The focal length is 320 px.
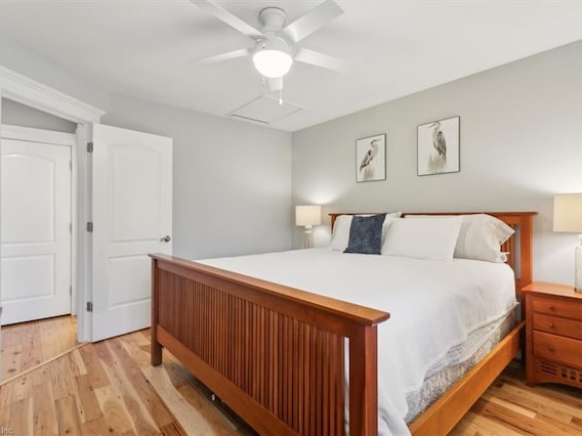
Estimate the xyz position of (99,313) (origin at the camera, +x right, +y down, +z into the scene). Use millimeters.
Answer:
(-1741, 876, 2987)

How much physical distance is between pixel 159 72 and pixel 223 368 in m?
2.47

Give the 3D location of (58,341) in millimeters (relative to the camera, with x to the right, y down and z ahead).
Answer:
(-2104, 1123, 2989)

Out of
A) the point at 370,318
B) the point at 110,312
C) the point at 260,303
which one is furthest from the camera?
the point at 110,312

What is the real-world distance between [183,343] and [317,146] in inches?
121

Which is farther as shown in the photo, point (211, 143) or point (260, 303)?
point (211, 143)

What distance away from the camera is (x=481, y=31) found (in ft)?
6.83

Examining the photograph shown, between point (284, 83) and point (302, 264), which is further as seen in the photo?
point (284, 83)

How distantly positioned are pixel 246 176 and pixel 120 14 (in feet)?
8.01

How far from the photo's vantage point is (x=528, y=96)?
8.03ft

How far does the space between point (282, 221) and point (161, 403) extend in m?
3.03

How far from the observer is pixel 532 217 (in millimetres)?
2396

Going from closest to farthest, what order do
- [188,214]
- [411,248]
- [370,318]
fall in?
1. [370,318]
2. [411,248]
3. [188,214]

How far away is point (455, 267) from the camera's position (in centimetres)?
207

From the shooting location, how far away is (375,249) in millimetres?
2784

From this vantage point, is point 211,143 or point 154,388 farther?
point 211,143

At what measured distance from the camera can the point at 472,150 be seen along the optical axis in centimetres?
279

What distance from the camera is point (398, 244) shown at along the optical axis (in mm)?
2667

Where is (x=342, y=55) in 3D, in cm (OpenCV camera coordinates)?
(40, -125, 243)

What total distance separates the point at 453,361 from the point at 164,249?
9.45ft

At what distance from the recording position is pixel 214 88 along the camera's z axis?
3.14 meters

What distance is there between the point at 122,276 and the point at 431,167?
321 centimetres

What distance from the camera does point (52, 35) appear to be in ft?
7.46
